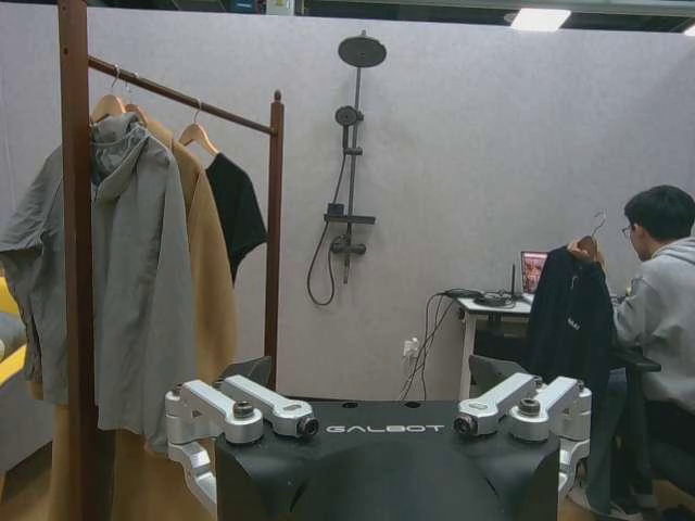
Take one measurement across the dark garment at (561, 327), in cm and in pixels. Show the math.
Real size ≈ 29.1 cm
Edge pixels: (528, 324), (613, 333)
Size in pixels = √((613 − 528)² + (333 − 324)²) = 85 px
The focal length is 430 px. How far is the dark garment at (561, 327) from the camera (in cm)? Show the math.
Depth = focal length × real size / size in pixels = 430 × 29.1 / 85 = 147.2 cm
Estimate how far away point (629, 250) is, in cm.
237.1
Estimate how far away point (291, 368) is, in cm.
254.9
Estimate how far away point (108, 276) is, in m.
0.938
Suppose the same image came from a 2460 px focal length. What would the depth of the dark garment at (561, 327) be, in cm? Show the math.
Depth = focal length × real size / size in pixels = 2460 × 29.1 / 85 = 842.2 cm
